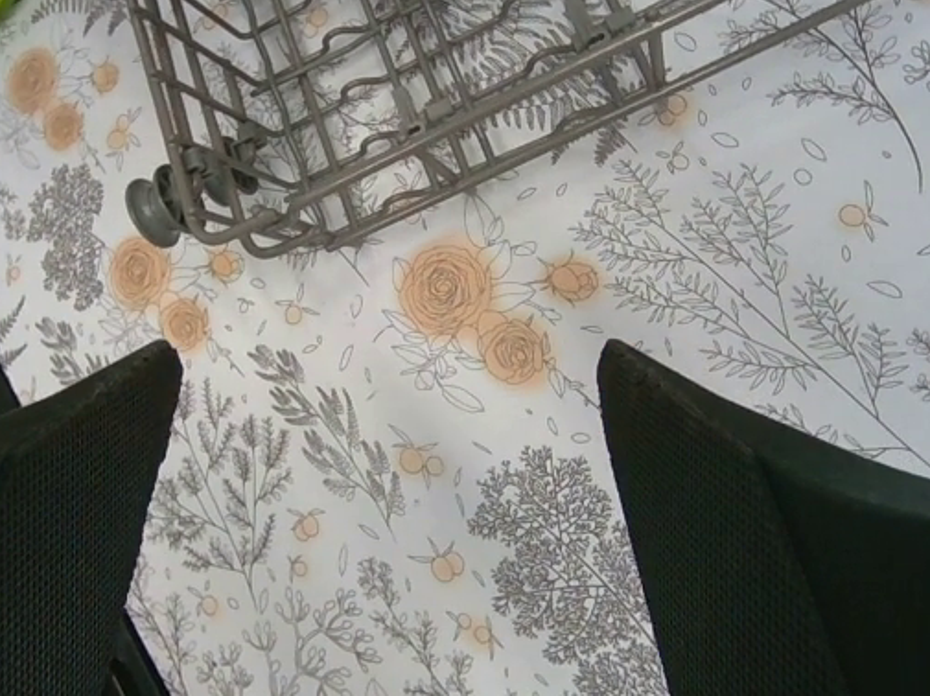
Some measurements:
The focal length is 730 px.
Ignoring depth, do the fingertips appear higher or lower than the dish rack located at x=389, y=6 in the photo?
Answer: Lower.
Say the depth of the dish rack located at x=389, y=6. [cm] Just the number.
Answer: 34.9
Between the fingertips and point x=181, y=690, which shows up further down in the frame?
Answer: Point x=181, y=690.
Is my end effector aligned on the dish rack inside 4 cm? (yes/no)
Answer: No.
